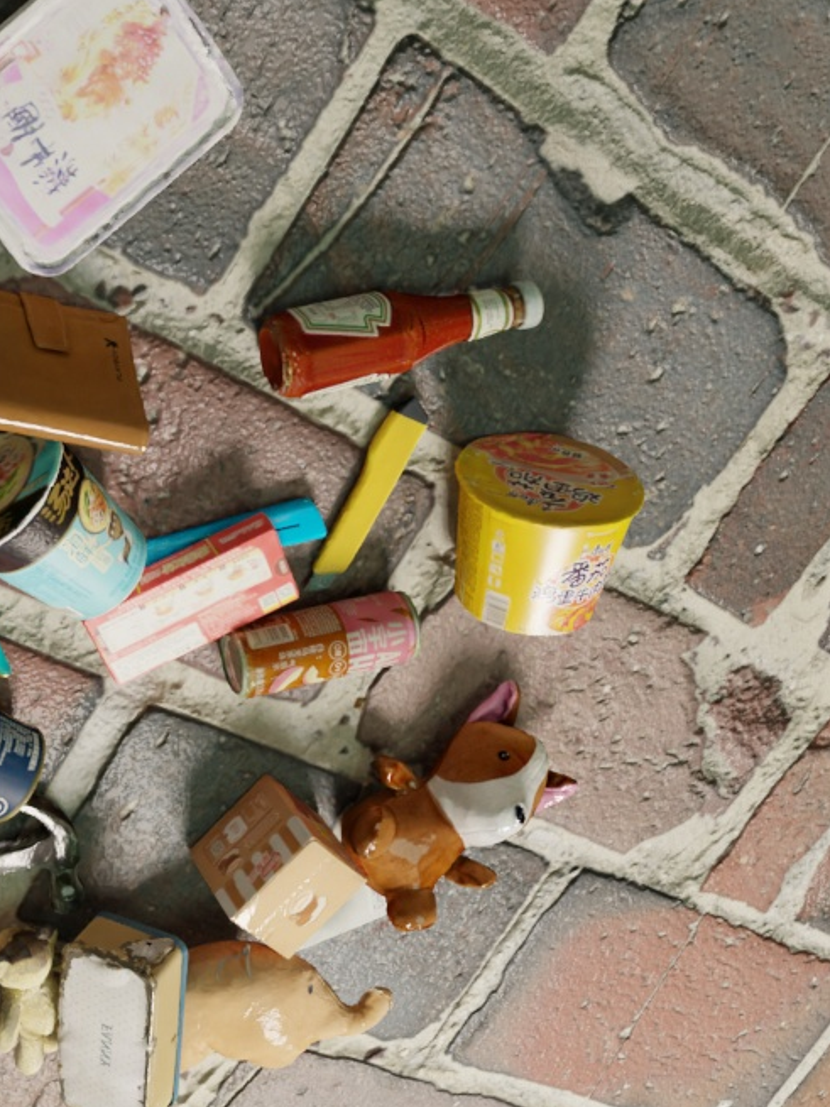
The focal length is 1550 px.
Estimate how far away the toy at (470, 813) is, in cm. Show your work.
Opposite edges: (358, 865), (545, 748)
True span parallel to the image plane ≈ 18.1 cm
Apparent span = √((545 - 358)² + (865 - 748)²) = 221 px
Distance = focal length · true span / apparent span = 1550 · 18.1 / 221 = 126.9 cm
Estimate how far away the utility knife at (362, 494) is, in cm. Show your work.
Opposite edges: (417, 399), (315, 590)
True span parallel to the image plane ≈ 16.3 cm
Apparent span = √((417 - 315)² + (590 - 399)²) = 217 px
Distance = focal length · true span / apparent span = 1550 · 16.3 / 217 = 116.4 cm
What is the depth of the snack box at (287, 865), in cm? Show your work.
Opposite edges: (257, 780), (364, 925)
True span parallel to the image plane ≈ 14.5 cm
Apparent span = √((364 - 257)² + (925 - 780)²) = 180 px
Distance = focal length · true span / apparent span = 1550 · 14.5 / 180 = 124.9 cm
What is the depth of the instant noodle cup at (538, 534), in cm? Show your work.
Opposite edges: (546, 432), (546, 636)
True span parallel to the image plane ≈ 15.4 cm
Apparent span = 636 - 432 = 204 px
Distance = focal length · true span / apparent span = 1550 · 15.4 / 204 = 117.0 cm
